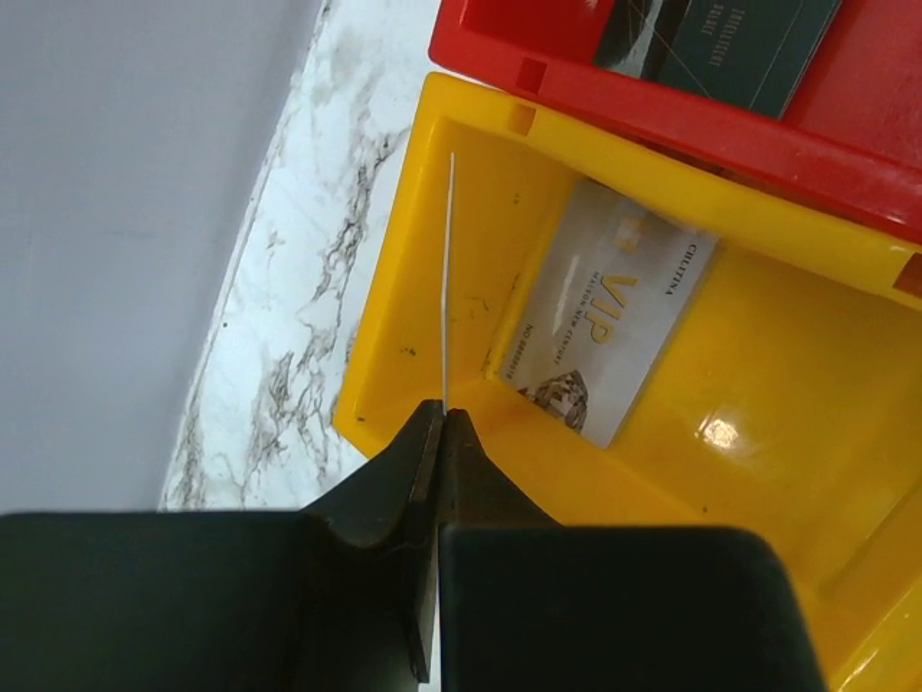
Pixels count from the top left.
Taken left-right from the claw, the yellow bin @ <396, 319> is located 16 mm left.
The left/right gap between the gripper fingers and the dark card @ <721, 43> measures 82 mm right.
The gripper's remaining advance to be level with the dark card @ <721, 43> is 93 mm.
The Euclidean distance from the gripper fingertips to the thin pale card @ <445, 300> is 56 mm.
Depth-wise, along the approach, the yellow bin @ <396, 319> lies in front of the fingers by 44 mm.
